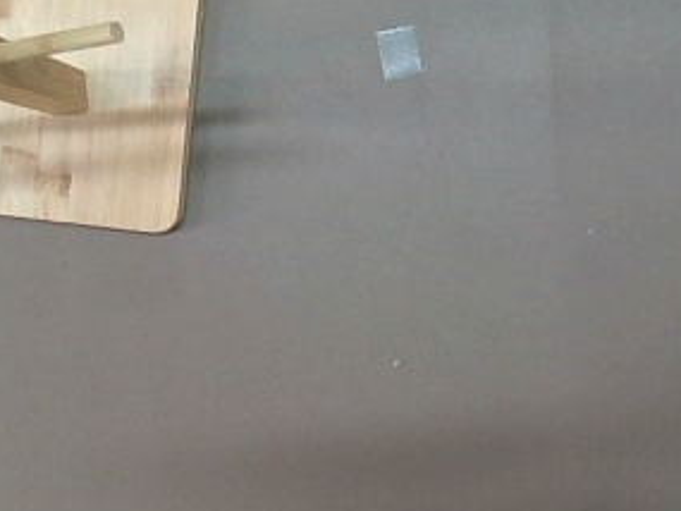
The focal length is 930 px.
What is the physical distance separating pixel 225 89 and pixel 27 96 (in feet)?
0.394

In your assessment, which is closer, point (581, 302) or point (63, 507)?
point (581, 302)

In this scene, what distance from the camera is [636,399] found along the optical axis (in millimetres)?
566

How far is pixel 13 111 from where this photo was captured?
0.602m

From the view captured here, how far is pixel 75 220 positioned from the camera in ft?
1.965

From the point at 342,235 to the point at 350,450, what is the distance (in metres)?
0.137

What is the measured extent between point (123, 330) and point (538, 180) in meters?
0.280

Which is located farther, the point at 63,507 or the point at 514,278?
the point at 63,507

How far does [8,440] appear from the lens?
0.615 meters

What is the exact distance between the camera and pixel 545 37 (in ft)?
1.850

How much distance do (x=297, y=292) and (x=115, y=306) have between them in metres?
0.118

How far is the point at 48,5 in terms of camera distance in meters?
0.593

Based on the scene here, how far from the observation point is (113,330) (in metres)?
0.604

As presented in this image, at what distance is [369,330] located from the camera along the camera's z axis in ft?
1.916

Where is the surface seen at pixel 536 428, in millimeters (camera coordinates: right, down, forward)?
(124, 109, 574)

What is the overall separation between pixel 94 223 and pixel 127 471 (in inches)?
6.37

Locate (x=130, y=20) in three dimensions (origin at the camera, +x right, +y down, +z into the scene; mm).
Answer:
(-129, -145, 588)

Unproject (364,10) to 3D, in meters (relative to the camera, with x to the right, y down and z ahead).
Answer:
(0.016, -0.150, 0.576)

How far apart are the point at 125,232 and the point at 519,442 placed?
28.3cm

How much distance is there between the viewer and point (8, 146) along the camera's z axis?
604 millimetres
